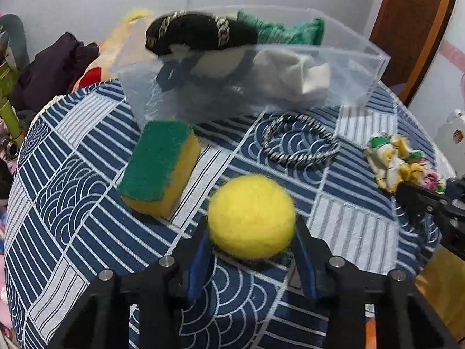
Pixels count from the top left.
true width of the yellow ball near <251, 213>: 45 millimetres.
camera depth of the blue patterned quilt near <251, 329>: 94 millimetres.
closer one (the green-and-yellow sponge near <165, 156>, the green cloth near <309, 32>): The green-and-yellow sponge.
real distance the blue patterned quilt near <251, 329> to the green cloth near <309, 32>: 252 millimetres.
